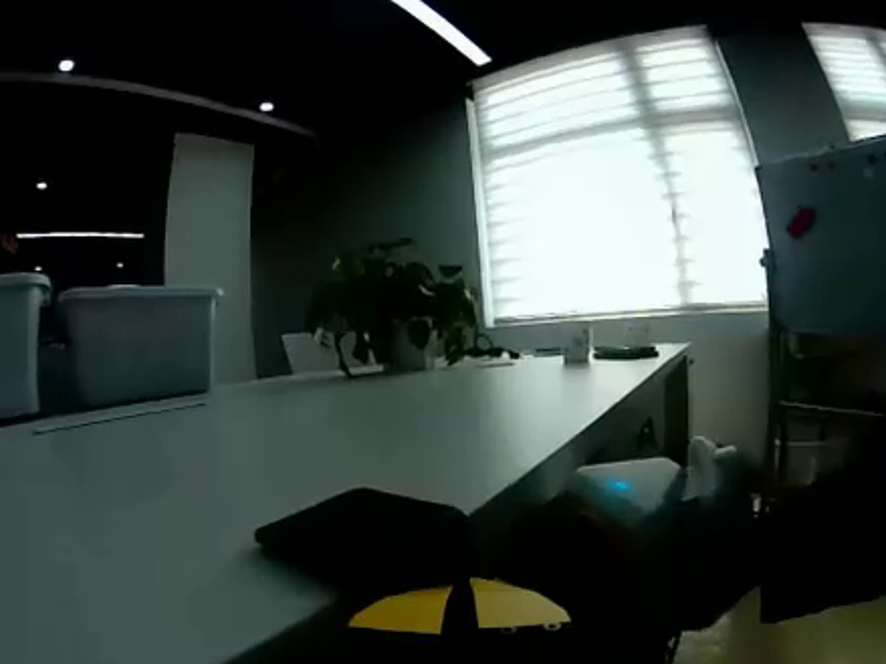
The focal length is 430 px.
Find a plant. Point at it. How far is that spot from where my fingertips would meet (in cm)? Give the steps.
Where the fingertips would meet: at (451, 539), depth ≈ 12.4 cm
Plant: at (376, 293), depth ≈ 94.9 cm
Ahead = object depth - fingertip depth = 94.9 - 12.4 = 82.5 cm
Right of the fingertips ≈ -18.7 cm
Down from the fingertips ≈ -23.7 cm
Total distance = √(ahead² + right² + down²) = √(82.5² + (-18.7)² + (-23.7)²) = 87.9 cm
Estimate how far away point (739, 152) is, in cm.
168.6
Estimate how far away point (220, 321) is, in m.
2.765
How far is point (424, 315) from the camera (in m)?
0.950
